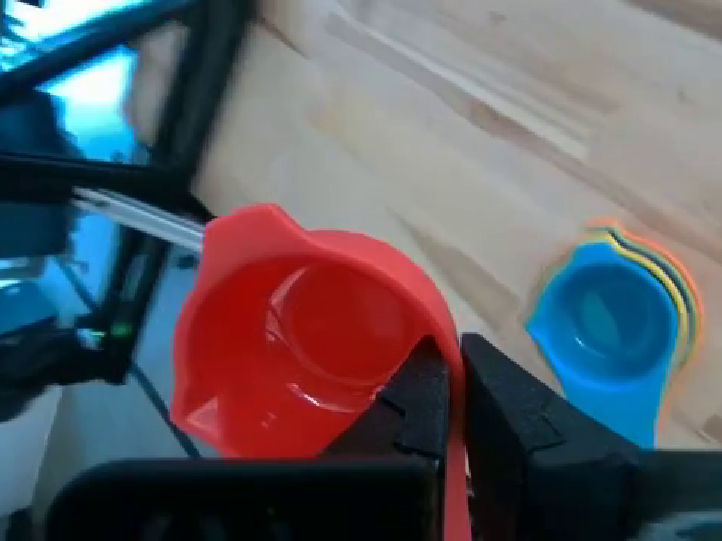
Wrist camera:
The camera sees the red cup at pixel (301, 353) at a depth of 13 cm.
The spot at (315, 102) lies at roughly 43 cm from the camera.
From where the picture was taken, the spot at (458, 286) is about 35 cm away.
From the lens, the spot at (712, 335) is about 25 cm away.
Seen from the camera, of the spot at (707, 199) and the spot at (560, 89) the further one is the spot at (560, 89).
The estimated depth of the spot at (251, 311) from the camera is 12 cm.
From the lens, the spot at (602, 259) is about 23 cm away.
